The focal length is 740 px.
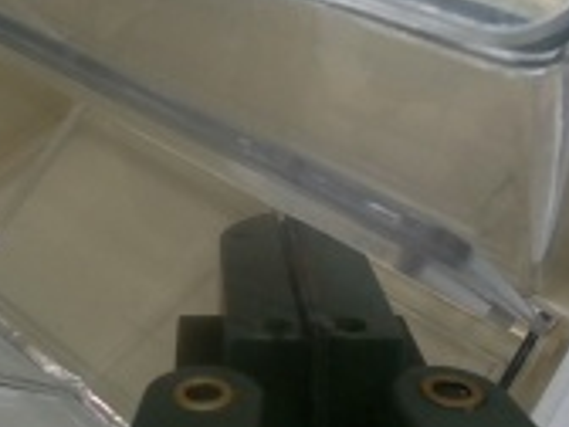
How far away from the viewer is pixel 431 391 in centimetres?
7.6

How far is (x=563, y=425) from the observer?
254mm

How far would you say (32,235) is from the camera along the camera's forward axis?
313mm

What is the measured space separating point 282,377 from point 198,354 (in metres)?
0.012

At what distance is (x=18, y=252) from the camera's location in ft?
1.008

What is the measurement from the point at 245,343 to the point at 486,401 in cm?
2.7

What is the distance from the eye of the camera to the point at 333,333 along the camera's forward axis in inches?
3.34

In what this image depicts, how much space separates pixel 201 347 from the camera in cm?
9.1

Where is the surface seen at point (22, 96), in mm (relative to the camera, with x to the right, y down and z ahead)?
(-123, -55, 337)

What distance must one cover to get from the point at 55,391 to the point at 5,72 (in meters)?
0.148

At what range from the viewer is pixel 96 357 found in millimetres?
271

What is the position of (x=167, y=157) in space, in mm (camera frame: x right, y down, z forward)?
(-56, -26, 346)

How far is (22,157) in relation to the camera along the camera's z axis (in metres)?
0.349

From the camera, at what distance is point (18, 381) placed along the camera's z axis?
26.5 cm

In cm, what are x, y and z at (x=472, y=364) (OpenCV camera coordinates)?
(6.6, 5.4, 26.7)
